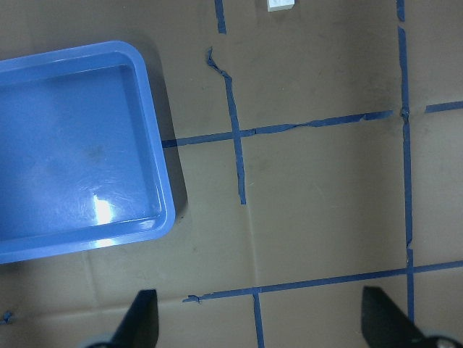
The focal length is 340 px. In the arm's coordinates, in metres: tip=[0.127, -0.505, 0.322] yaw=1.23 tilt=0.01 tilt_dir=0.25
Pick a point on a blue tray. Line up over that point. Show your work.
Blue tray: at (84, 180)
Going straight down, the gripper lands at: (240, 187)
Offset right in the image ≈ -0.223 m
Offset up in the image ≈ 0.014 m
Image right, in the arm's axes = (cos(yaw), sin(yaw)) = (cos(1.23), sin(1.23)) = (0.334, 0.942)
Image up, in the arm's axes = (-sin(yaw), cos(yaw)) = (-0.942, 0.334)
Move = offset right · image right + offset up · image up = -0.223 · (0.334, 0.942) + 0.014 · (-0.942, 0.334) = (-0.088, -0.205) m
Goal = tip + move = (0.127, -0.505) + (-0.088, -0.205) = (0.039, -0.710) m
Distance to move = √((-0.088)² + (-0.205)²) = 0.223 m
Already lined up (within 0.02 m)? 0.223 ≥ 0.02, so no
